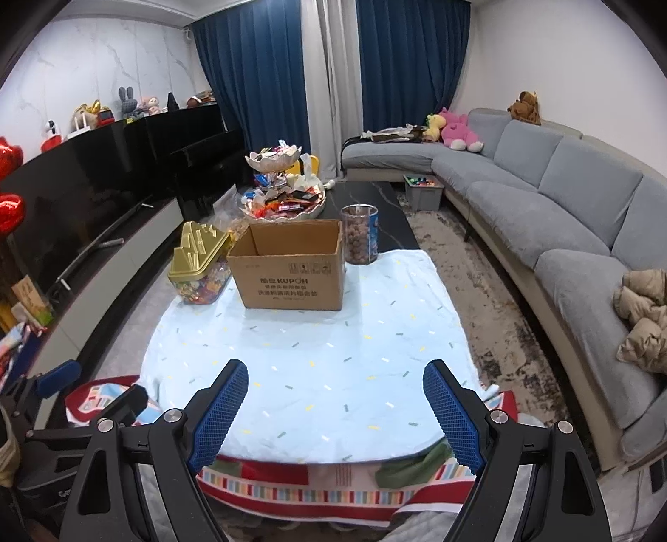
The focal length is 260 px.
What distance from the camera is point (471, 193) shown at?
50.31 inches

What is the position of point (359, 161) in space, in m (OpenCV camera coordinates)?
(0.210, -0.908, 2.034)

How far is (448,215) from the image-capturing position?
72.85 inches

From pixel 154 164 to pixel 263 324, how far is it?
6.155ft

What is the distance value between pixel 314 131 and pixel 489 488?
295.6 centimetres

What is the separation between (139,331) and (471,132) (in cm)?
303.4

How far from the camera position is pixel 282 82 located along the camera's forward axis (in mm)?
2208

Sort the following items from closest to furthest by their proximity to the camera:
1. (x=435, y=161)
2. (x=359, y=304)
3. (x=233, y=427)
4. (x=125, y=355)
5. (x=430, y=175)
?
(x=233, y=427) < (x=359, y=304) < (x=125, y=355) < (x=435, y=161) < (x=430, y=175)

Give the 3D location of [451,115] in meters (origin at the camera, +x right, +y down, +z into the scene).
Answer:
(1.241, -1.682, 2.239)

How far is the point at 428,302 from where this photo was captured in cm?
57.4

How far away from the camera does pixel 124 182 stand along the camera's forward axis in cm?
139.5

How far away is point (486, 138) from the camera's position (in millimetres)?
1913

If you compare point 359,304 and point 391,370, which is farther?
point 359,304

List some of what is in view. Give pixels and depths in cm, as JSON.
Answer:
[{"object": "gold lid", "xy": [200, 268], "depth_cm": 58.6}, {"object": "light blue cloth", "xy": [315, 357], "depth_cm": 48.2}, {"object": "open cardboard box", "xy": [292, 268], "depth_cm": 51.6}]

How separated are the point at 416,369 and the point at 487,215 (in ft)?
3.311

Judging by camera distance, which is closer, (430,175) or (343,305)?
(343,305)

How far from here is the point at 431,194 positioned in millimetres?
1831

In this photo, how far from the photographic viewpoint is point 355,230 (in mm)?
666
